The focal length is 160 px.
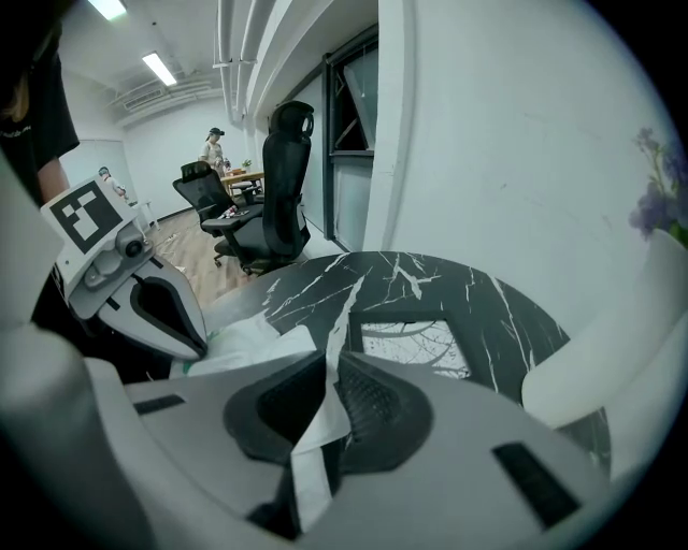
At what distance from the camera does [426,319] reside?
206mm

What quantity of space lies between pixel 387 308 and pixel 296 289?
5.86 inches

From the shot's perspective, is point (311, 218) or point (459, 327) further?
point (311, 218)

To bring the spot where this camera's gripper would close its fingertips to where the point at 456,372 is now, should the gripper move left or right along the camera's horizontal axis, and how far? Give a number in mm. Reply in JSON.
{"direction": "right", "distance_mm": 143}

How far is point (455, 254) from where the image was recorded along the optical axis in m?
0.40

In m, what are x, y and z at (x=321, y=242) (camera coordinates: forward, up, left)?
(1.680, 0.330, 0.172)

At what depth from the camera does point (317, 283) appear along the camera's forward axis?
275 mm

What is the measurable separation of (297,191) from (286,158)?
279mm

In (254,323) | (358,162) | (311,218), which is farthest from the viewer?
(311,218)

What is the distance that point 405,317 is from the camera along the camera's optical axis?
21.0cm

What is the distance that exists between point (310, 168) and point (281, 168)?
122.1cm

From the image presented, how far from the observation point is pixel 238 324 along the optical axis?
5.88 inches

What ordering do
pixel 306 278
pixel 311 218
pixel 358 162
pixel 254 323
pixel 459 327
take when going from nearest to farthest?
1. pixel 254 323
2. pixel 459 327
3. pixel 306 278
4. pixel 358 162
5. pixel 311 218

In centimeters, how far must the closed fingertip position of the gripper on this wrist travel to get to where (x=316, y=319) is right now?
11.3

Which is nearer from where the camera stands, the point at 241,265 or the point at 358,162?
the point at 358,162

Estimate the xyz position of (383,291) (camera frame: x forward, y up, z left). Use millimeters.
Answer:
(262, -30, -75)

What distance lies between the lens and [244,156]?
2529 millimetres

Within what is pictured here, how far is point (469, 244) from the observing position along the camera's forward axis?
0.36 metres

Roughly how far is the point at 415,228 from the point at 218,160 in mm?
3160

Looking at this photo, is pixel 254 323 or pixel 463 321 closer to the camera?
pixel 254 323

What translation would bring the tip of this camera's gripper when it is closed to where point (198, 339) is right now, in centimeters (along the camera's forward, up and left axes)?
(1.5, -1.2, 12.9)

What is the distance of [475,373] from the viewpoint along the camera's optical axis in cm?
14.0

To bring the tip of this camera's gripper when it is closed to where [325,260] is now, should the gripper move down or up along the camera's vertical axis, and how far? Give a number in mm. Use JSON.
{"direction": "up", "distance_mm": 79}

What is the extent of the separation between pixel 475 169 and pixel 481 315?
0.34 metres

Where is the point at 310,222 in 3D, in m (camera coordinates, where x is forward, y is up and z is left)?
(2.086, 0.676, 0.375)

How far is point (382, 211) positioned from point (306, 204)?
175.1cm

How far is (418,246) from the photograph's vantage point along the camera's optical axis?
1.685 ft
